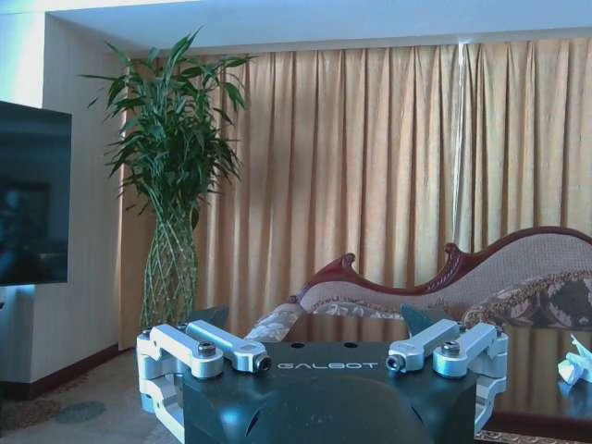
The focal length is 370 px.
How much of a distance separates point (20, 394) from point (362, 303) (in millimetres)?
2026

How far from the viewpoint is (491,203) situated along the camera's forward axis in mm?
2496

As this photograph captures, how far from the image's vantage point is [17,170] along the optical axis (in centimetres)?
183.8

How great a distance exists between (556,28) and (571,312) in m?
1.78

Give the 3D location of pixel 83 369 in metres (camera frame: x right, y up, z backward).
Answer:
(-1.462, -0.971, -2.468)

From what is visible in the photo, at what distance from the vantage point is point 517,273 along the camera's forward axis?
1.87 metres

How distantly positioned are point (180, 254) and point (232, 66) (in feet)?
3.81

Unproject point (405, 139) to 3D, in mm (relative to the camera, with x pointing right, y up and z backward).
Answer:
(758, 621, -2557)

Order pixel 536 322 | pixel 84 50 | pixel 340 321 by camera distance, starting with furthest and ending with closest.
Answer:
pixel 84 50 > pixel 536 322 > pixel 340 321

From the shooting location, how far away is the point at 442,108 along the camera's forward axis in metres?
2.52

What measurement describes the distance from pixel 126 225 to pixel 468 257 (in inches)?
95.93

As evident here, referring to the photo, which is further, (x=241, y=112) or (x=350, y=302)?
(x=241, y=112)

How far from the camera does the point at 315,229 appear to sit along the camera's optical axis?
105.35 inches

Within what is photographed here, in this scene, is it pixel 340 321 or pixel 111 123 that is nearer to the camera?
pixel 340 321

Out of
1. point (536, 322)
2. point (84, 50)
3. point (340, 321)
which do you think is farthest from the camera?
point (84, 50)

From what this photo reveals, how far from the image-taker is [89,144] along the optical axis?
249.3 cm

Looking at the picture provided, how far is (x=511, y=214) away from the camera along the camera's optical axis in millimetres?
2490

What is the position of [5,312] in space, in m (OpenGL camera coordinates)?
(-1.709, -0.495, -2.110)

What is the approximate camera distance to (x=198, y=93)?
84.97 inches

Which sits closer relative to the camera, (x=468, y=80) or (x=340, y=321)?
(x=340, y=321)

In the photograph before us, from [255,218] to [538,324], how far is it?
184.8 centimetres

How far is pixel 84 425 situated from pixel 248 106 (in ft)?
7.33

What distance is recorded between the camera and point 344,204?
103.52 inches
